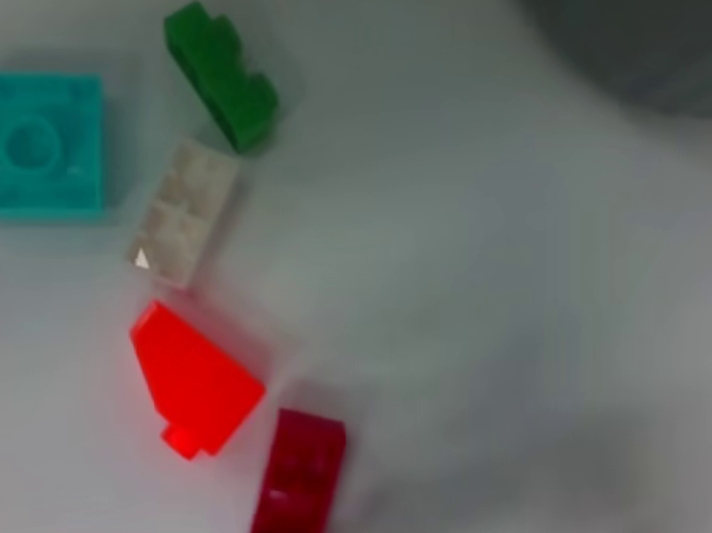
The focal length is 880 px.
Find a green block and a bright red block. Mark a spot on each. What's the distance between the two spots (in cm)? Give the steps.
Green block: pixel (241, 100), depth: about 19.9 cm
Bright red block: pixel (204, 391), depth: about 19.1 cm
Difference across the image: about 6.5 cm
Depth difference = 19.9 - 19.1 = 0.8 cm
Total distance = sqrt(difference across the image^2 + depth difference^2) = sqrt(6.5^2 + 0.8^2) = 6.5 cm
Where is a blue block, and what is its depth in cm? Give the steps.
Pixel: (29, 157)
Edge pixels: (30, 73), (30, 218)
Size in the image = 218 - 73 = 145 px
Real size: about 3.3 cm
Distance = focal length * real size / size in the image = 880 * 3.3 / 145 = 20.0 cm
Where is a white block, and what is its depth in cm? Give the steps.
Pixel: (183, 212)
Edge pixels: (155, 276), (213, 151)
Size in the image = sqrt((213 - 155)^2 + (276 - 151)^2) = 138 px
Real size: about 3.2 cm
Distance = focal length * real size / size in the image = 880 * 3.2 / 138 = 20.4 cm
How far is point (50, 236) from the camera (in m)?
0.206
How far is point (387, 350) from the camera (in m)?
0.205
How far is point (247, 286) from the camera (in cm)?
20.6
